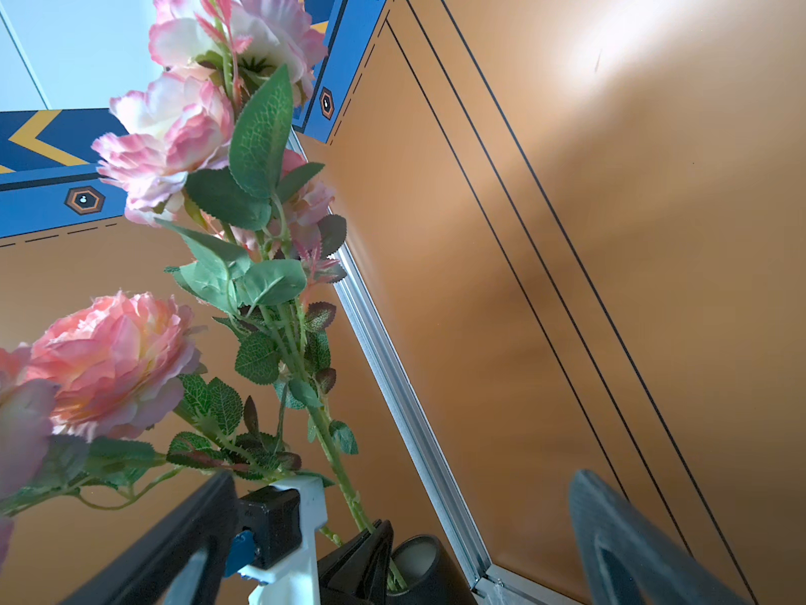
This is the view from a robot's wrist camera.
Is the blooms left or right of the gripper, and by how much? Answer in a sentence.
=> I'd say 133 millimetres left.
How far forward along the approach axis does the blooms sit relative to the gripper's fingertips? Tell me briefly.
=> Around 62 millimetres forward.
